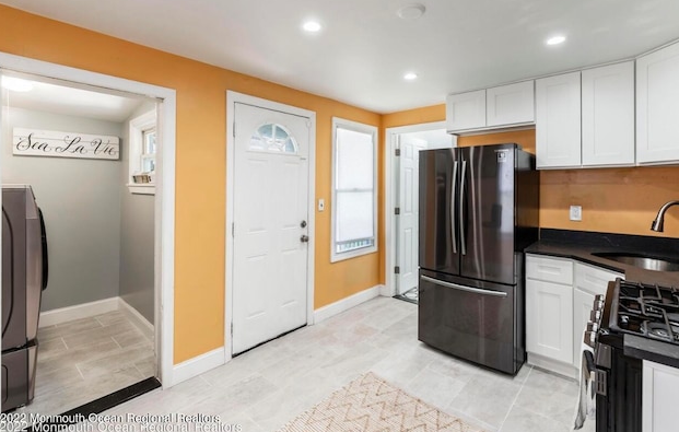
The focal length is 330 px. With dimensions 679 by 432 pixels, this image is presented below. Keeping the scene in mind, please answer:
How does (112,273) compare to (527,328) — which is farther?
(112,273)

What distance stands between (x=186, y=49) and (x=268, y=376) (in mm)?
2471

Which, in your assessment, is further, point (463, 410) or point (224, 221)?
point (224, 221)

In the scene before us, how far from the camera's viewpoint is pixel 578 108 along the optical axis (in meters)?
2.61

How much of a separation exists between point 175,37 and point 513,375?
3406mm

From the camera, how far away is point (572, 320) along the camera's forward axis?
7.98ft

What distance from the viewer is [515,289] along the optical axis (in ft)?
8.30

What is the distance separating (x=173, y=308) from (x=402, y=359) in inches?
74.0

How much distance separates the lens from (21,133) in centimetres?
330

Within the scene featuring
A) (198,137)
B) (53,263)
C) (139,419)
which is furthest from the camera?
(53,263)

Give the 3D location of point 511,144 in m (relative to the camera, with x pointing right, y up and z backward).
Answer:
(1.28, 0.53, -2.48)

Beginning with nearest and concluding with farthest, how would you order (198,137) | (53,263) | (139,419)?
(139,419)
(198,137)
(53,263)

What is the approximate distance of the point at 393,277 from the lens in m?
4.42

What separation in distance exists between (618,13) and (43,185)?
5002 mm

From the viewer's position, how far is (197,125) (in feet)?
8.31

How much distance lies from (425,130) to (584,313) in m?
2.47

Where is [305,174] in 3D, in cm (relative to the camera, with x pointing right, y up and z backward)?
(-35, 43, -338)

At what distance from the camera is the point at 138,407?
7.14ft

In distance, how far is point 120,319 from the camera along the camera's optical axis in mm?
3652

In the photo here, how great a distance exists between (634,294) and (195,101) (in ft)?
9.51

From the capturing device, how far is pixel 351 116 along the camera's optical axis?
3920 millimetres

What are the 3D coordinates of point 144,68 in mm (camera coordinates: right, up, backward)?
(-1334, 1012, -2257)

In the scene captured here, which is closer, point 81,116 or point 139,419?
point 139,419
